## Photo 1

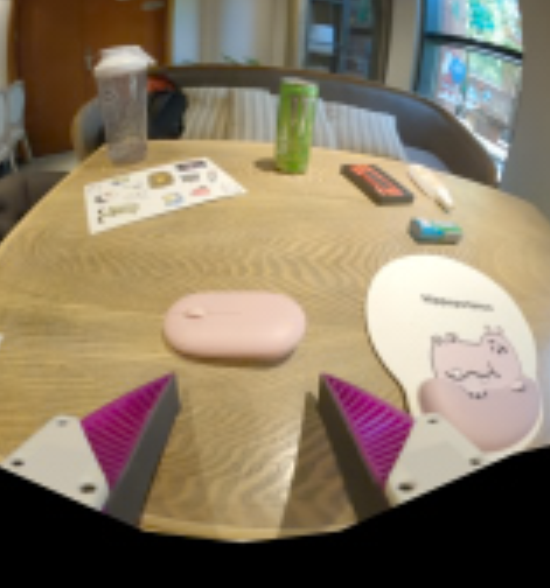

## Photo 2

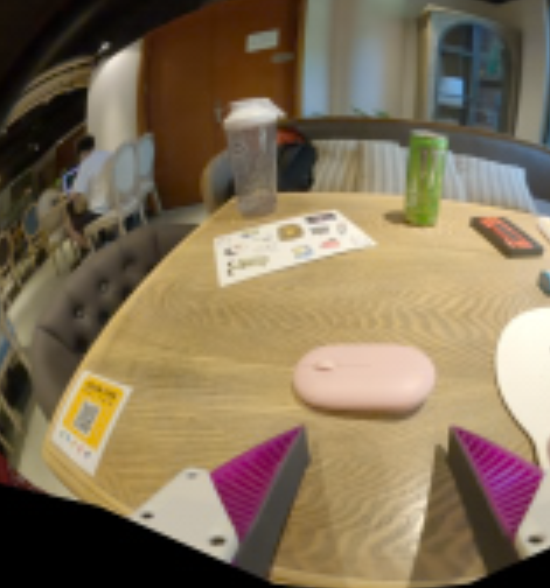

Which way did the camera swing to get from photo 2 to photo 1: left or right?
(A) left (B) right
B
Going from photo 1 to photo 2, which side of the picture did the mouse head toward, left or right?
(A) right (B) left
A
